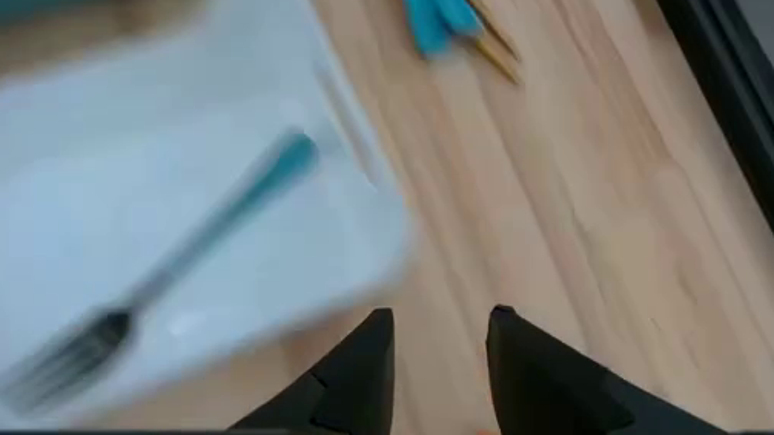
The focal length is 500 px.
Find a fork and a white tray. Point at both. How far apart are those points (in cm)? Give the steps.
Fork: at (59, 371), depth ≈ 22.6 cm
White tray: at (76, 162), depth ≈ 24.9 cm
Gap across the image ≈ 10.0 cm
Depth gap = 24.9 - 22.6 = 2.3 cm
Total distance = √(gap across the image² + depth gap²) = √(10.0² + 2.3²) = 10.3 cm
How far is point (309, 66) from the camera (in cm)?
24.8
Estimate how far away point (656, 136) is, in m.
0.295
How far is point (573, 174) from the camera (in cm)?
28.2
